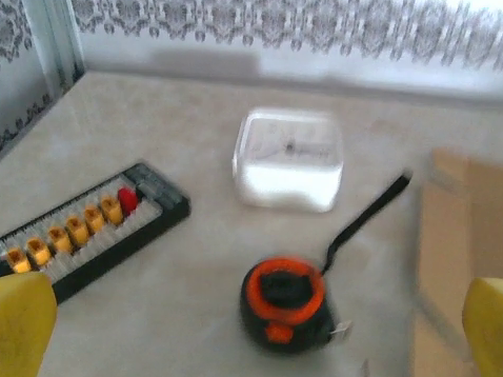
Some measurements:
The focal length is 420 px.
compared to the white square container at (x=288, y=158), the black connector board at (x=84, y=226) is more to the left in this shot.
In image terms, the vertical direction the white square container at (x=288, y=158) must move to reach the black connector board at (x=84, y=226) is down.
